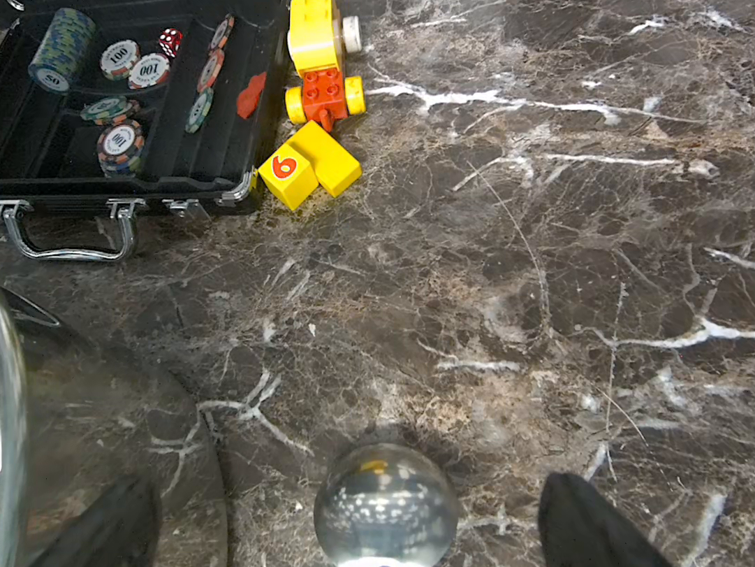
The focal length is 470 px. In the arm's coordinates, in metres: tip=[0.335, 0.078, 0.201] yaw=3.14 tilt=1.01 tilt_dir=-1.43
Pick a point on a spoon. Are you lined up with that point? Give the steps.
Spoon: pixel (387, 512)
Where the gripper would land if lowered straight down: (413, 507)
Error right in the image: about -0.012 m
Error up in the image: about -0.002 m
Image right, in the arm's axes = (cos(yaw), sin(yaw)) = (cos(3.14), sin(3.14)) = (-1.000, 0.002)
Image up, in the arm's axes = (-sin(yaw), cos(yaw)) = (-0.002, -1.000)
Move = error right * image right + error up * image up = -0.012 * (-1.000, 0.002) + (-0.002) * (-0.002, -1.000) = (0.012, 0.002) m
Target = tip + move = (0.335, 0.078) + (0.012, 0.002) = (0.347, 0.080) m
Length of the move = sqrt(0.012^2 + 0.002^2) = 0.012 m
Lined up (within 0.02 m)? 0.012 < 0.02, so yes
